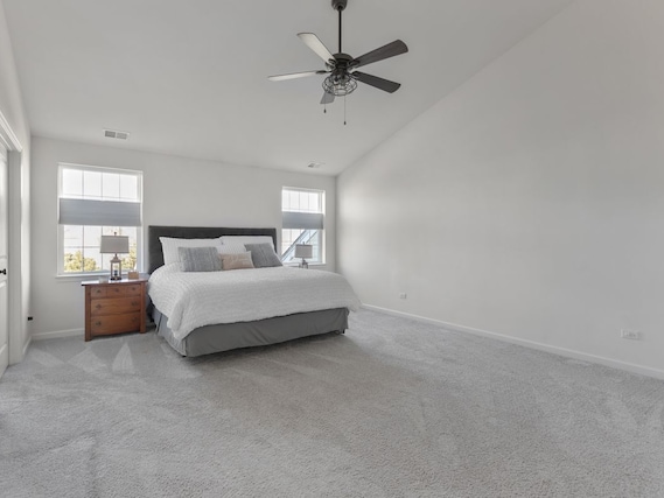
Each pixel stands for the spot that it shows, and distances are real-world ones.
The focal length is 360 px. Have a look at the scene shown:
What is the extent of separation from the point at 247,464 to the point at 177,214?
158 inches

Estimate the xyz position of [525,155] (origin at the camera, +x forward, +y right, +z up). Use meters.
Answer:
(4.17, 2.18, 1.06)

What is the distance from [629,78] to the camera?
11.3 feet

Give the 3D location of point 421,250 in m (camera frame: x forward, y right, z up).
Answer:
(5.28, 1.30, -0.02)

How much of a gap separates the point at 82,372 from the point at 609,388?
4497mm

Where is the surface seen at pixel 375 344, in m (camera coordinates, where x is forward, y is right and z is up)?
(4.14, 0.49, -1.09)

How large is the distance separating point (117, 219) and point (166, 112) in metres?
1.61

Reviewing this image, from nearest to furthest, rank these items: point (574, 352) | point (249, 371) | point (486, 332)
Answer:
point (249, 371)
point (574, 352)
point (486, 332)

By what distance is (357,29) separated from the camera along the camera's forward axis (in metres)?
3.45

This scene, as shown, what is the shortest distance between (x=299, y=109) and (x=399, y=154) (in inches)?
71.4

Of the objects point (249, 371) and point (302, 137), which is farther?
point (302, 137)

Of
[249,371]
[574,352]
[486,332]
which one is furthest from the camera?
[486,332]

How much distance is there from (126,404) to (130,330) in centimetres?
204

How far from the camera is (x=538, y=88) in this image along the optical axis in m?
4.02

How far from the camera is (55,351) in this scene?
366 cm

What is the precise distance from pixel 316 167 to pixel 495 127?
9.64 ft

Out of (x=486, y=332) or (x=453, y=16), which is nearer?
(x=453, y=16)

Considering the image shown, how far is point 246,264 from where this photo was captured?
4781 millimetres

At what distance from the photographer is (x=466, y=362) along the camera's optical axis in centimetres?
362

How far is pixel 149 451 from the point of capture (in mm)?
1993

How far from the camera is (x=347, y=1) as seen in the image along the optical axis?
3102mm

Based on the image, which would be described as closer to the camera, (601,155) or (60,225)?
(601,155)

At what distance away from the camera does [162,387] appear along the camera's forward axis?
9.34 feet
